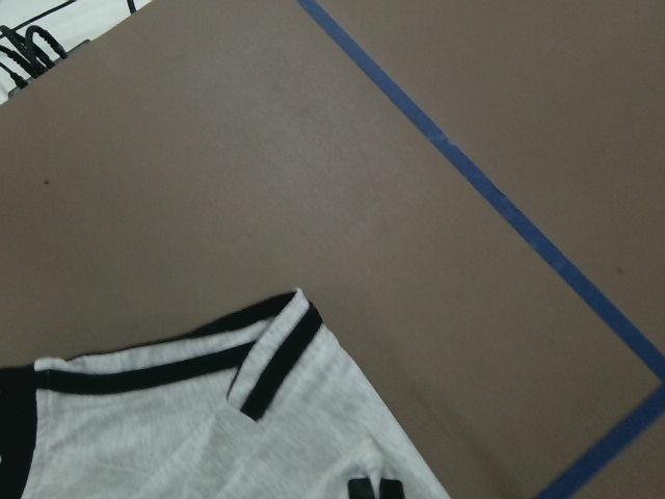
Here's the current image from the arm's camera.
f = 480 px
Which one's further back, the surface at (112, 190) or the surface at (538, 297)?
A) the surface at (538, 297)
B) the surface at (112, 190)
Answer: B
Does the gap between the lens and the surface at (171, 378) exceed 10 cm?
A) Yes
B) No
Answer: A
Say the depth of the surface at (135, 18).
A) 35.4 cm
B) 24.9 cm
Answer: A
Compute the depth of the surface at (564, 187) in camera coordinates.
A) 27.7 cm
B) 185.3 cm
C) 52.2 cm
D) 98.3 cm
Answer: A
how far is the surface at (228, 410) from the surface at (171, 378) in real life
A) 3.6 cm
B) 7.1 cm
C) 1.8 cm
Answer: A
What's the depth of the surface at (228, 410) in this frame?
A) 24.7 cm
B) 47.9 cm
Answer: A
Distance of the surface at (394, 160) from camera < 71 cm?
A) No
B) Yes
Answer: B
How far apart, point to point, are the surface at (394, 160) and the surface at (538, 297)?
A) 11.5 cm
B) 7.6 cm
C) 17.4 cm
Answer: A
